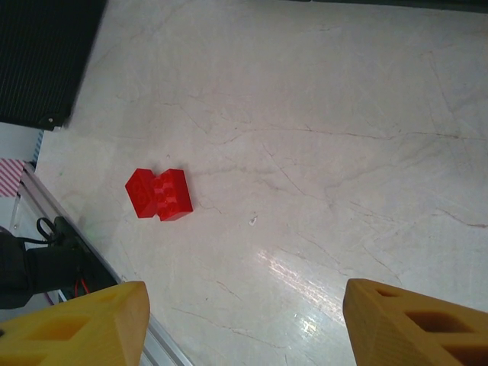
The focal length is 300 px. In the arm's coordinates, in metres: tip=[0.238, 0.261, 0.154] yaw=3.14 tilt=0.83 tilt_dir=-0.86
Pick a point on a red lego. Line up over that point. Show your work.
Red lego: pixel (171, 197)
Where the gripper would land: (365, 255)
Gap right in the image: about -0.181 m
Gap up in the image: about 0.051 m
Image right, in the arm's axes = (cos(yaw), sin(yaw)) = (cos(3.14), sin(3.14)) = (-1.000, 0.002)
Image up, in the arm's axes = (-sin(yaw), cos(yaw)) = (-0.002, -1.000)
Move = gap right * image right + gap up * image up = -0.181 * (-1.000, 0.002) + 0.051 * (-0.002, -1.000) = (0.181, -0.051) m
Target = tip + move = (0.238, 0.261) + (0.181, -0.051) = (0.419, 0.210) m
Length of the move = sqrt(0.181^2 + (-0.051)^2) = 0.188 m
Lined up before the move (within 0.02 m)? 0.188 >= 0.02, so no
